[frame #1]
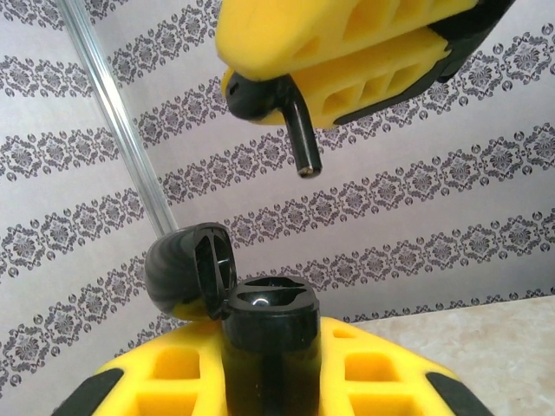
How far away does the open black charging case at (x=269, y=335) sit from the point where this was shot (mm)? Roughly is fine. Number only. 60
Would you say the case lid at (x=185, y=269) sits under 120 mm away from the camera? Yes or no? yes
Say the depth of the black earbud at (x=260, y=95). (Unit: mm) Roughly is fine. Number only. 78
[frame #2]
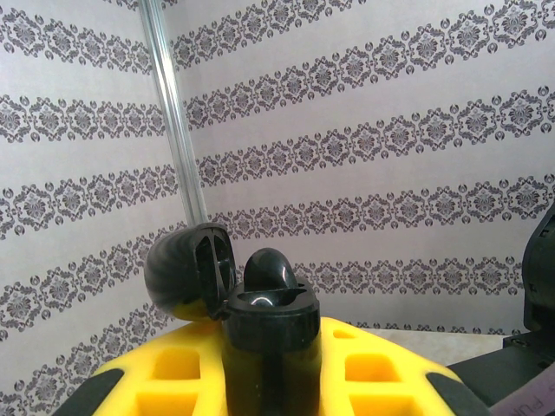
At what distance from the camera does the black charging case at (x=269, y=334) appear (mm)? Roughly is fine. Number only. 61
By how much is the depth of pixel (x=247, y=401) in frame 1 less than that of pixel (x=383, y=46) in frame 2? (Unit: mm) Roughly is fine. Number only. 518
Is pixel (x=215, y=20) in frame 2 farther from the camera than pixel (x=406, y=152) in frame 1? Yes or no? yes
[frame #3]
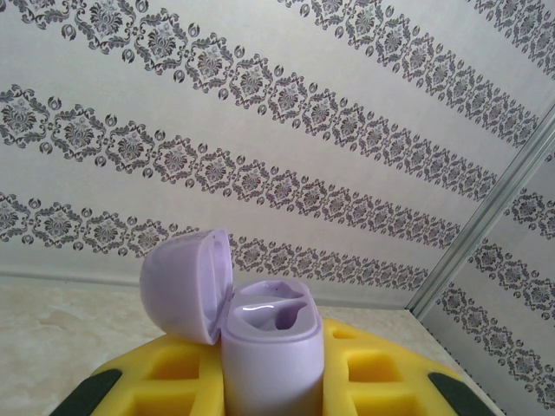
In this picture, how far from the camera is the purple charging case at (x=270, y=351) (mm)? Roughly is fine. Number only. 60
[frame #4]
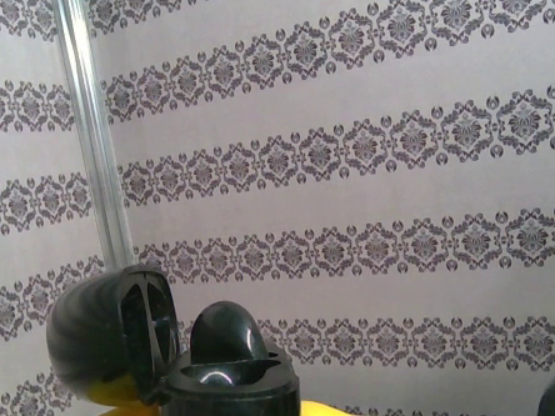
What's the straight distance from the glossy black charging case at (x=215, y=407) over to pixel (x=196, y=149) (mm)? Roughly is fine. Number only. 691
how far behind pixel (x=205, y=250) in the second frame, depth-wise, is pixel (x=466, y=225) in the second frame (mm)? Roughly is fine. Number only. 515
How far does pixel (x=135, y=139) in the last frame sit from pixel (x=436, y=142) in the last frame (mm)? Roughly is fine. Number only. 439
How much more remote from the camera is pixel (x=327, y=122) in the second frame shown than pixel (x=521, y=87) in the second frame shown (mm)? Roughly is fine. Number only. 138
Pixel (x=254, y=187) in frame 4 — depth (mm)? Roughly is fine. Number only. 709
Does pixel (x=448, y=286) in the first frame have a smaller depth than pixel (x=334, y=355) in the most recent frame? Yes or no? yes
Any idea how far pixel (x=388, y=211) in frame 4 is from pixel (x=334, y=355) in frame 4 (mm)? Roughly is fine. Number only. 223
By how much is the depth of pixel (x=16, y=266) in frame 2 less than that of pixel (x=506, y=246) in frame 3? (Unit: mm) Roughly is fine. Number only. 257
